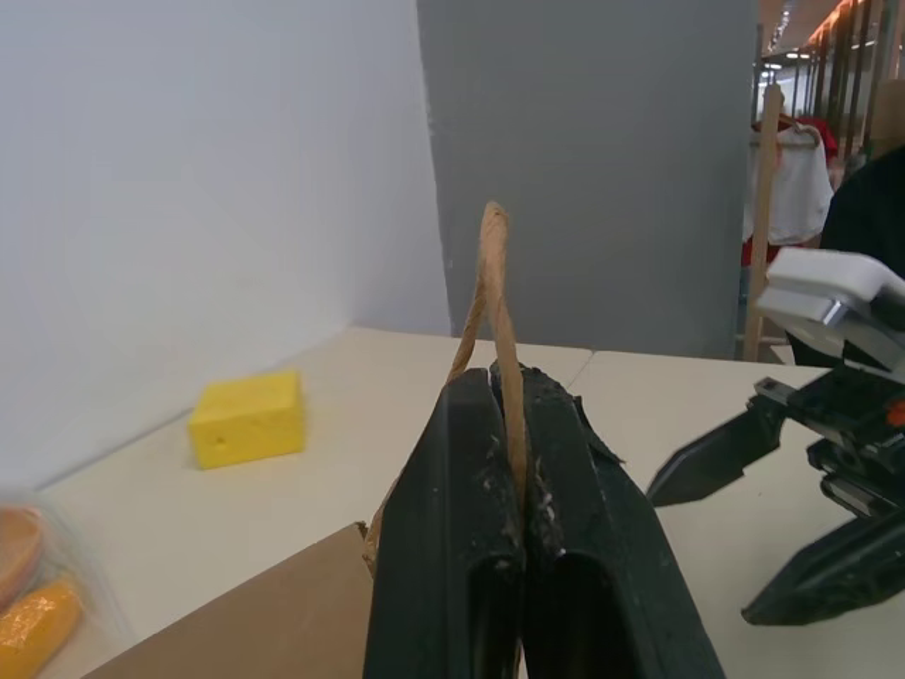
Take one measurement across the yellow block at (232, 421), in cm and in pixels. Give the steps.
True size ~ 10.1 cm
Opposite edges: (190, 430), (301, 409)
Size in pixels = sqrt((301 - 190)**2 + (430 - 409)**2) = 113 px
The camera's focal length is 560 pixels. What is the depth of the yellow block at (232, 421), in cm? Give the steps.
Depth = focal length * true size / size in pixels = 560 * 10.1 / 113 = 50.1 cm
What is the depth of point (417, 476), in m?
0.065
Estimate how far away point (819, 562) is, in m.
0.171
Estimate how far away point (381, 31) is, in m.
0.824
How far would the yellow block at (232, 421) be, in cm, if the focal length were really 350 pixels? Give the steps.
Depth = focal length * true size / size in pixels = 350 * 10.1 / 113 = 31.3 cm
